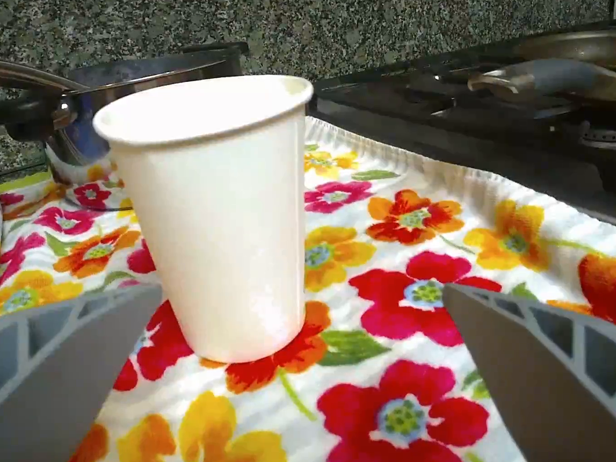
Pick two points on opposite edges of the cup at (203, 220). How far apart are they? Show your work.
Physical size ≈ 12.3 cm
Edges: (203, 80), (203, 358)
Apparent size = 358 − 80 = 278 px
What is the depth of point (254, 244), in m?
0.159
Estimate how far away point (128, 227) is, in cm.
32.0
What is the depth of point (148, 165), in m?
0.138
